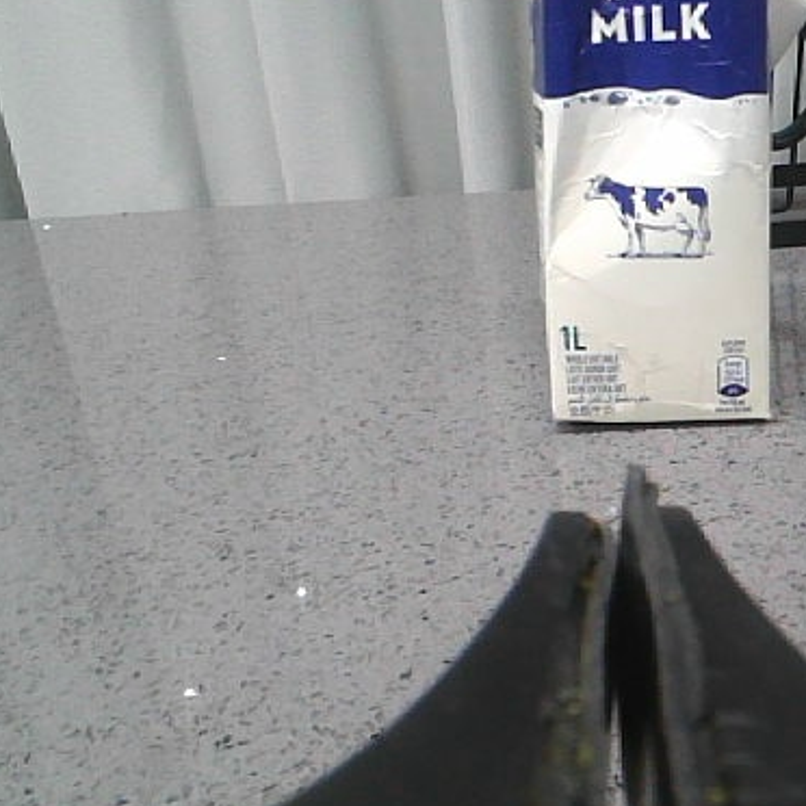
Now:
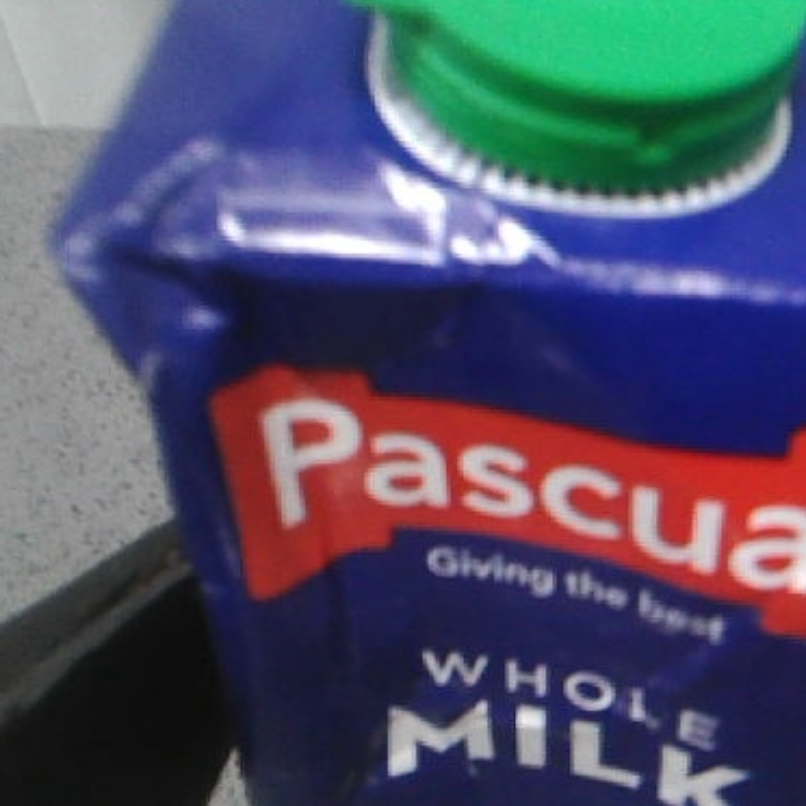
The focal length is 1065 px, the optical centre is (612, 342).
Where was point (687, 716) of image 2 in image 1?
out of view
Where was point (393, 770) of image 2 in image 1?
[592, 41]
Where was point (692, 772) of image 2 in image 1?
[691, 12]
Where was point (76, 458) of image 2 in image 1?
[349, 302]
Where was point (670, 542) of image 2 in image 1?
out of view
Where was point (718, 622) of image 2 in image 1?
out of view
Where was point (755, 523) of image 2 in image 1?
out of view
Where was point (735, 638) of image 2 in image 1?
out of view
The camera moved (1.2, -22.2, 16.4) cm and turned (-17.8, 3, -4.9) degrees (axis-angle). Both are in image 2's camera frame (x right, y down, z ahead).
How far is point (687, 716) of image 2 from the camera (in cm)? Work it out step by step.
In image 1: out of view, so can't triangulate
Depth by eye ≈ 9.6 cm
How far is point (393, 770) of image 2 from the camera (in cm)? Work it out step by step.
In image 1: (592, 41)
Lens distortion: small
Corrected for the turn = (592, 41) rotated by (17.8, -3, 4.9) degrees = (574, -369)
Disparity in y = -369 - 770 = -1139 px
Pixels from centre = -369 - 342 = -711 px
Depth = (focal length × move down - pixels from centre × move ahead) / disparity = (1065 × (-22.2) - (-711) × 16.4) / (-1139) = (-23643 - (-11660.4)) / (-1139) = -11982.6 / (-1139) = 10.5 cm
